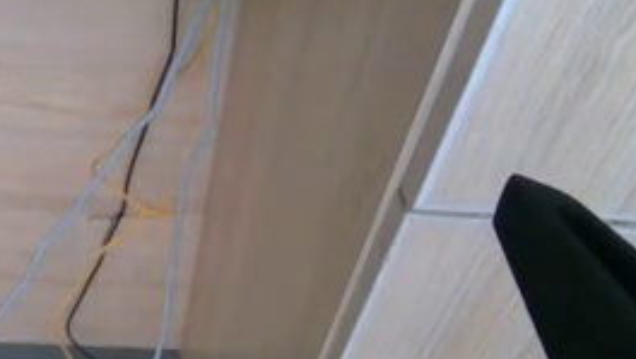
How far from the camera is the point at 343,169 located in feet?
1.487

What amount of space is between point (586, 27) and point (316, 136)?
20.0 cm

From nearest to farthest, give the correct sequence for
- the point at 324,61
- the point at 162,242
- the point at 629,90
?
the point at 629,90, the point at 324,61, the point at 162,242

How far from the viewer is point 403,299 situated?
423 mm

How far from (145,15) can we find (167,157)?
7.35 inches

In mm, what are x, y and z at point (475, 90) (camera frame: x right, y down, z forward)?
(61, -35, 349)

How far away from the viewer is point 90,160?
2.998 feet

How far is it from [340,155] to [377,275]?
0.080 m

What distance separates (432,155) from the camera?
37.0 cm

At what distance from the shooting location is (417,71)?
360 millimetres

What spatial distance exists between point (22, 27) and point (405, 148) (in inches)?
21.62

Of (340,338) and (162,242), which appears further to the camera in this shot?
(162,242)

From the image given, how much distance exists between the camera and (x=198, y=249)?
1.013 meters

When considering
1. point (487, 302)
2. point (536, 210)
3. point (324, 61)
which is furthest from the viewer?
point (324, 61)

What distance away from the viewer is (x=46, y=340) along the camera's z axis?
3.730 feet

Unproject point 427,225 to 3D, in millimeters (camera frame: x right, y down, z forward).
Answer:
(48, 23, 393)

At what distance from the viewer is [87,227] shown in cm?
99.0

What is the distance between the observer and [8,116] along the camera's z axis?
0.857 metres

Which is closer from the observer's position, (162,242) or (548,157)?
(548,157)

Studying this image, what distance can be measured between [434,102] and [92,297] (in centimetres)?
83.3

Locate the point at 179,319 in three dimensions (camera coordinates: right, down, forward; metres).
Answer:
(-0.199, 0.203, 1.126)

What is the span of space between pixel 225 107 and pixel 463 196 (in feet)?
1.593
